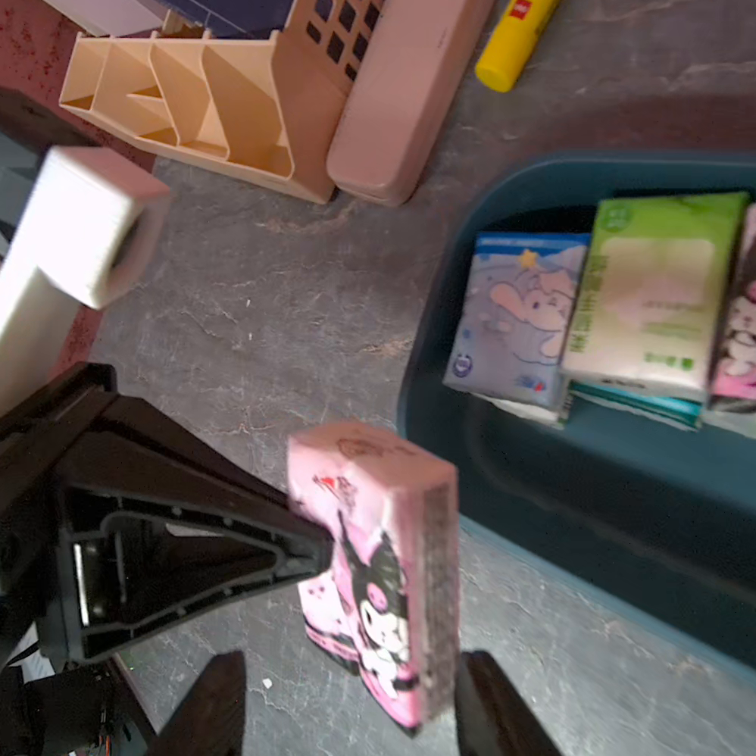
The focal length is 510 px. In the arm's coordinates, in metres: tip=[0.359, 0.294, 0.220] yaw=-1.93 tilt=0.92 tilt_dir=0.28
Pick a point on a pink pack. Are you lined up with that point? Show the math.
Pink pack: pixel (379, 609)
Where the gripper would land, going straight down: (599, 583)
Offset right in the image ≈ -0.018 m
Offset up in the image ≈ 0.006 m (measured parallel to the ground, though from here the point appears below the landing spot)
Image right, in the arm's axes = (cos(yaw), sin(yaw)) = (cos(-1.93), sin(-1.93)) = (-0.352, -0.936)
Image up, in the arm's axes = (-sin(yaw), cos(yaw)) = (0.936, -0.352)
Move = offset right * image right + offset up * image up = -0.018 * (-0.352, -0.936) + 0.006 * (0.936, -0.352) = (0.012, 0.015) m
New position = tip + move = (0.359, 0.294) + (0.012, 0.015) = (0.371, 0.309) m
Length of the move = sqrt(0.012^2 + 0.015^2) = 0.019 m
Lined up (within 0.02 m)? 0.019 < 0.02, so yes
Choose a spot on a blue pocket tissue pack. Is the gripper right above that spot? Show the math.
Blue pocket tissue pack: pixel (526, 265)
Where the gripper would land, going straight down: (599, 583)
Offset right in the image ≈ -0.004 m
Offset up in the image ≈ 0.135 m
Image right, in the arm's axes = (cos(yaw), sin(yaw)) = (cos(-1.93), sin(-1.93)) = (-0.352, -0.936)
Image up, in the arm's axes = (-sin(yaw), cos(yaw)) = (0.936, -0.352)
Move = offset right * image right + offset up * image up = -0.004 * (-0.352, -0.936) + 0.135 * (0.936, -0.352) = (0.128, -0.044) m
New position = tip + move = (0.359, 0.294) + (0.128, -0.044) = (0.487, 0.250) m
Length of the move = sqrt(0.128^2 + (-0.044)^2) = 0.135 m
Lined up (within 0.02 m)? 0.135 >= 0.02, so no
